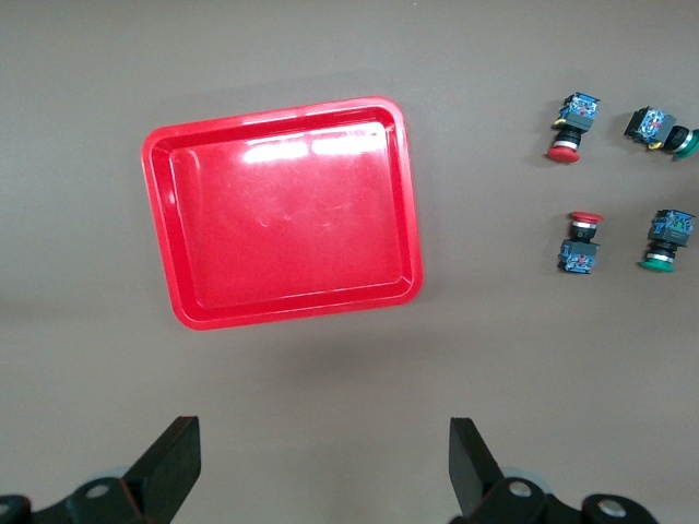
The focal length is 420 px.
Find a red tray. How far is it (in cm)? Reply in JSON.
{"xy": [285, 217], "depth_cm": 55.8}
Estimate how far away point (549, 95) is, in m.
0.538
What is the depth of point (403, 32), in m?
0.527
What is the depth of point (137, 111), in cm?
54.1
